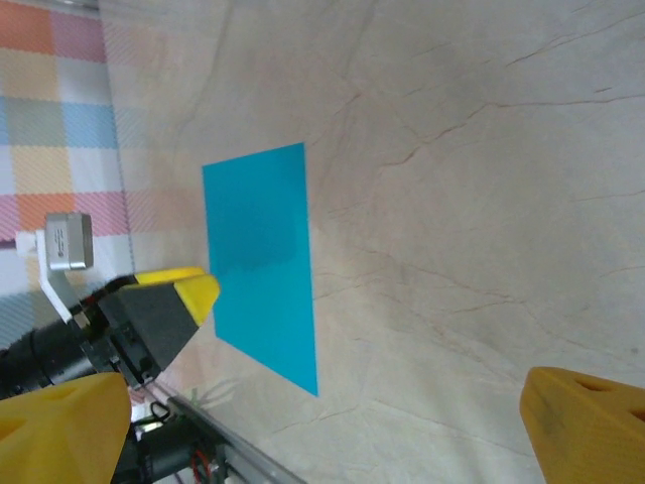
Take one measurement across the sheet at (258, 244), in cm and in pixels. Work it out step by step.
Physical span ~ 18.9 cm
Edges: (253, 154), (265, 365)
Span in pixels = sqrt((265 - 253)**2 + (365 - 154)**2) = 211 px
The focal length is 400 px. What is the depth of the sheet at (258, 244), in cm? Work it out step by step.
Depth = focal length * physical span / span in pixels = 400 * 18.9 / 211 = 35.8 cm
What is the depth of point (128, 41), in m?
0.603
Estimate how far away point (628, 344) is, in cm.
14.0
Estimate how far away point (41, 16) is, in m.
0.737
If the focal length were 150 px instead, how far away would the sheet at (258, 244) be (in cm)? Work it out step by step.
Depth = focal length * physical span / span in pixels = 150 * 18.9 / 211 = 13.4 cm
